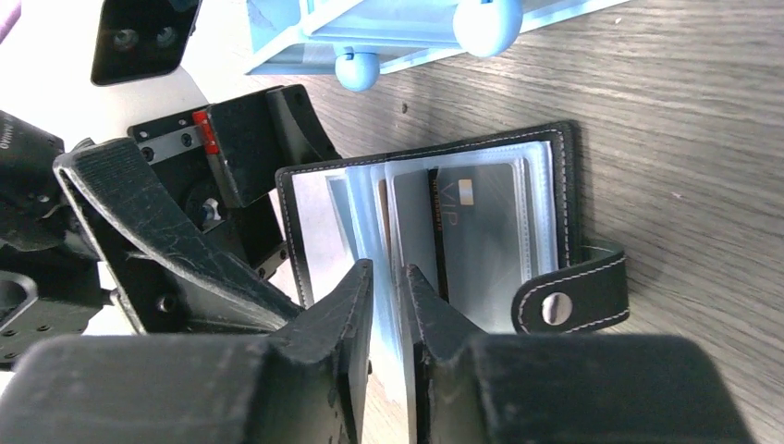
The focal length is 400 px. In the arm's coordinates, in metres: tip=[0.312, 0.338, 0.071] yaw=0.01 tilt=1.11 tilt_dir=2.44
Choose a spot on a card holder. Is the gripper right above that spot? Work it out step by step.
Card holder: at (461, 208)
Where the gripper would land: (458, 251)
Error right in the image ~ 0.000 m
Error up in the image ~ 0.019 m
Image right, in the arm's axes = (cos(yaw), sin(yaw)) = (cos(0.01), sin(0.01)) = (1.000, 0.010)
Image up, in the arm's axes = (-sin(yaw), cos(yaw)) = (-0.010, 1.000)
Move = error right * image right + error up * image up = 0.000 * (1.000, 0.010) + 0.019 * (-0.010, 1.000) = (0.000, 0.019) m
New position = tip + move = (0.312, 0.338) + (0.000, 0.019) = (0.312, 0.357) m
Distance to move = sqrt(0.000**2 + 0.019**2) = 0.019 m
Lined up (within 0.02 m)? 0.019 < 0.02, so yes
